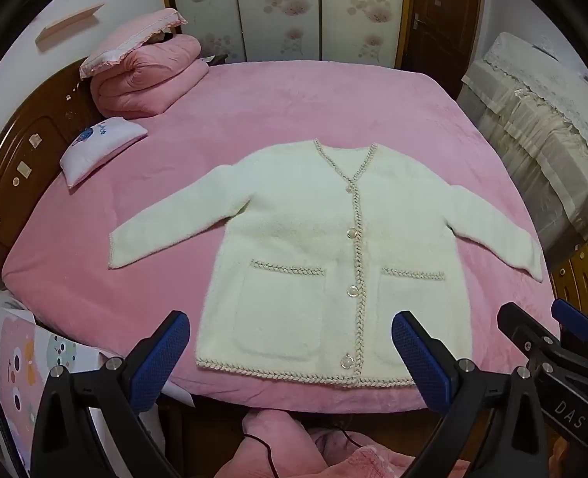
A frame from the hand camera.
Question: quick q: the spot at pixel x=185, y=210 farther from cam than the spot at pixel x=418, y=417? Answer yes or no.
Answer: no

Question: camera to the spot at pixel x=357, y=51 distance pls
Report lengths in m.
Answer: Maybe 1.597 meters.

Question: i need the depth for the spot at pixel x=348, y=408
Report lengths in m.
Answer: The depth is 0.354 meters.

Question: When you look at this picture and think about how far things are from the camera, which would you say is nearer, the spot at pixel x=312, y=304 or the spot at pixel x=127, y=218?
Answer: The spot at pixel x=312, y=304 sits closer.

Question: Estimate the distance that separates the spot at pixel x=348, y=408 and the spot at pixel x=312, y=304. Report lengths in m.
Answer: About 0.215 meters apart.

